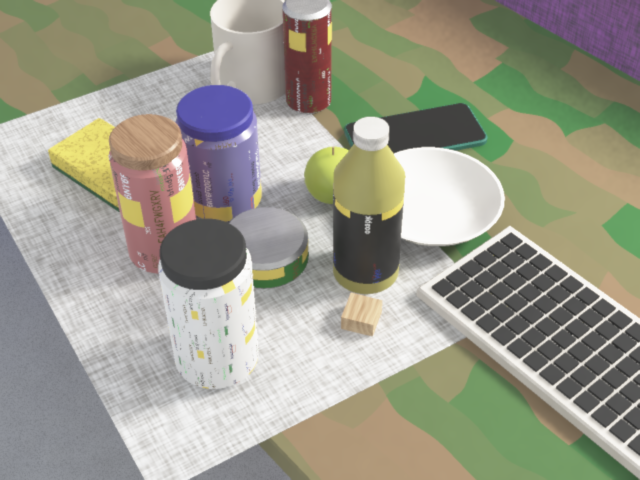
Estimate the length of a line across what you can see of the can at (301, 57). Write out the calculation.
Physical span ≈ 5.2 cm
Opposite edges: (284, 57), (331, 57)
Apparent span = 331 - 284 = 47 px
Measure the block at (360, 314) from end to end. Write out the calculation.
Physical span ≈ 3.5 cm
Opposite edges: (357, 332), (365, 296)
Apparent span = √((365 - 357)² + (332 - 296)²) = 37 px
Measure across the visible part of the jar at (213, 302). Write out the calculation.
Physical span ≈ 7.3 cm
Opposite edges: (165, 309), (253, 297)
Apparent span = √((253 - 165)² + (309 - 297)²) = 89 px
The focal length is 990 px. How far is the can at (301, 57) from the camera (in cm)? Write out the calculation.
Depth = focal length × physical span / apparent span = 990 × 5.2 / 47 = 109.5 cm
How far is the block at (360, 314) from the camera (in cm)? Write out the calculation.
Depth = focal length × physical span / apparent span = 990 × 3.5 / 37 = 93.6 cm
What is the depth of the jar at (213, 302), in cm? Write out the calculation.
Depth = focal length × physical span / apparent span = 990 × 7.3 / 89 = 81.2 cm
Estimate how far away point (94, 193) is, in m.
1.045
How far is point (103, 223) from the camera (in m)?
1.020
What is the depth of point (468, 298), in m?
0.923
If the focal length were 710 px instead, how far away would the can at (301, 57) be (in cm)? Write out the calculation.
Depth = focal length × physical span / apparent span = 710 × 5.2 / 47 = 78.6 cm
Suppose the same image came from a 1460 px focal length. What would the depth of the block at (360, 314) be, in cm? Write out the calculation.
Depth = focal length × physical span / apparent span = 1460 × 3.5 / 37 = 138.1 cm
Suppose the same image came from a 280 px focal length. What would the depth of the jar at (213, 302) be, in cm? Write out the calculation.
Depth = focal length × physical span / apparent span = 280 × 7.3 / 89 = 23.0 cm
